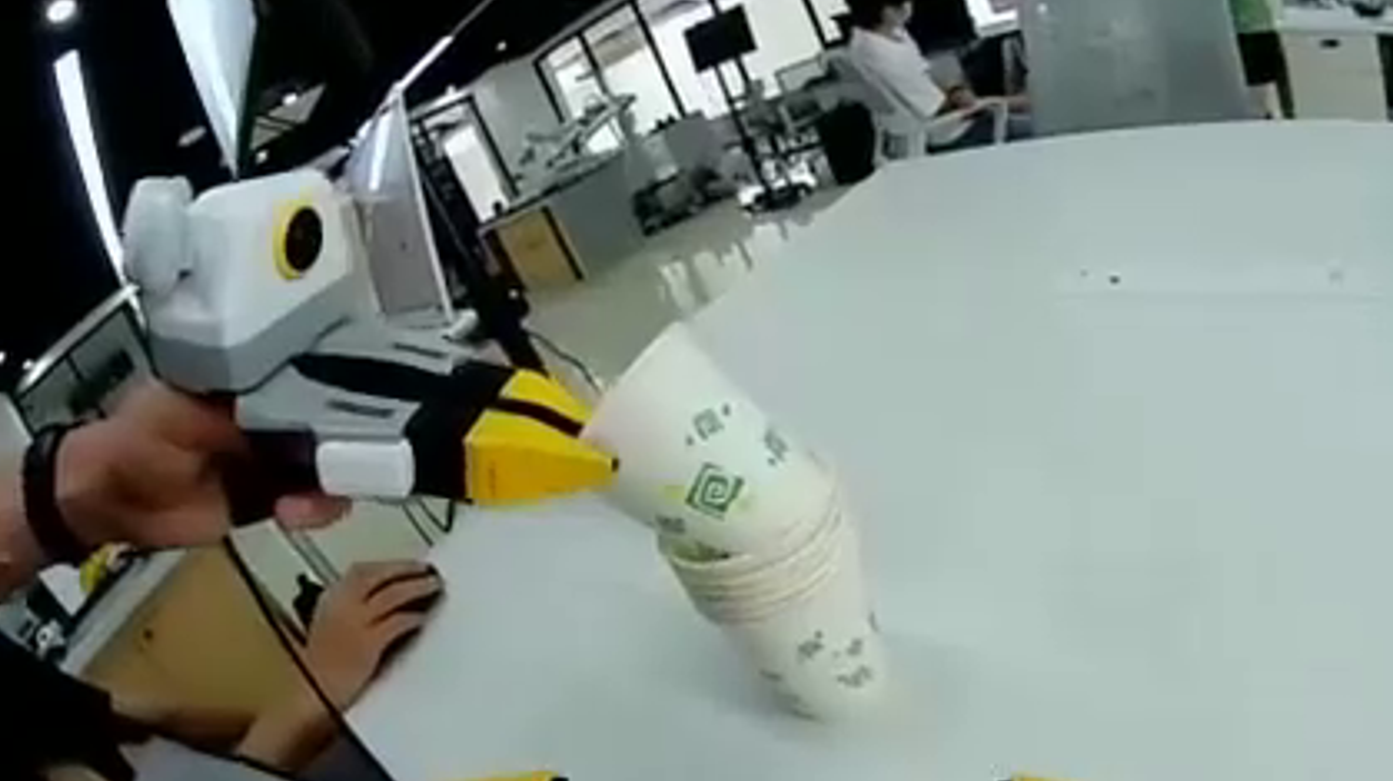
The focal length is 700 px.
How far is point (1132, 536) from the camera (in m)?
0.32
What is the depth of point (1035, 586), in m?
0.32
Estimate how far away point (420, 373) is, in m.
0.24
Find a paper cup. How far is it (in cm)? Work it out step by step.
Pixel: (709, 473)
Edges: (615, 382), (777, 544)
Span in the image = sqrt((777 - 615)^2 + (544 - 382)^2) = 229 px
True span ≈ 7.9 cm
Distance from the camera = focal length * true span / span in the image = 700 * 7.9 / 229 = 24.1 cm
